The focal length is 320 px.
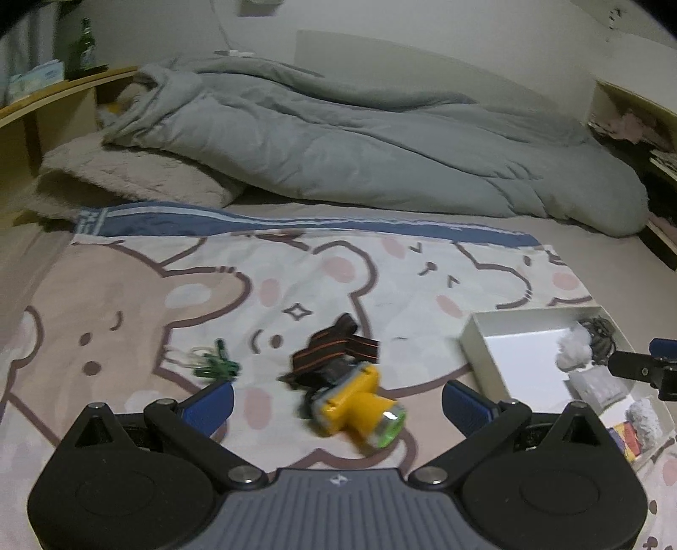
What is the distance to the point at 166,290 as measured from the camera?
1.312 feet

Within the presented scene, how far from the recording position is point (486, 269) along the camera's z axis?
1.693 ft

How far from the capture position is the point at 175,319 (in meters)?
0.37

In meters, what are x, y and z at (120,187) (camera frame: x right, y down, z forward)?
(-0.391, -0.219, 0.439)

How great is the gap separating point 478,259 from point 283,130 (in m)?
0.47

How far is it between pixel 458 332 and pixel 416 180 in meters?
0.40

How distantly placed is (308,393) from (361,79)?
3.532 feet

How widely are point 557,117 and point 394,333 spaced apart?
123.1cm

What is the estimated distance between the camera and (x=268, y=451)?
0.27 meters

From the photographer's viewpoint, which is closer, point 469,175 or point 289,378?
point 289,378

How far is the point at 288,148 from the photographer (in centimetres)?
58.1

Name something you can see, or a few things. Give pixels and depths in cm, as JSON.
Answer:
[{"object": "yellow headlamp", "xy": [359, 402], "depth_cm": 28.7}]

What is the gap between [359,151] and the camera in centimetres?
63.7

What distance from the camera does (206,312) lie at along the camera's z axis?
38.7 centimetres

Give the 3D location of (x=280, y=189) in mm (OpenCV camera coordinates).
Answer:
(-119, -249, 618)

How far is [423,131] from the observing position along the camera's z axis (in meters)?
0.69

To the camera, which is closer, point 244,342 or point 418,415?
point 418,415

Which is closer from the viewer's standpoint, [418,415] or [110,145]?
[418,415]
